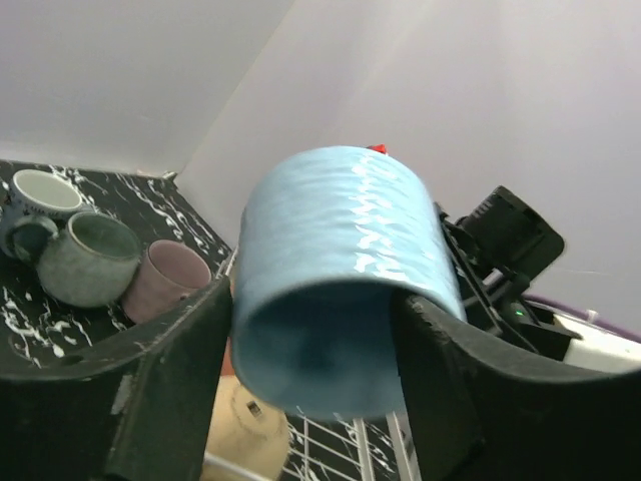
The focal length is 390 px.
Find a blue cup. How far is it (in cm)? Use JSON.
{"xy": [342, 225], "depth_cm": 13.6}
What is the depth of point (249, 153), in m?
0.837
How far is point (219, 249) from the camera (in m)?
0.771
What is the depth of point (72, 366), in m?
0.072
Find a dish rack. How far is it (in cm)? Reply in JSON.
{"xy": [357, 450], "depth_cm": 56.4}
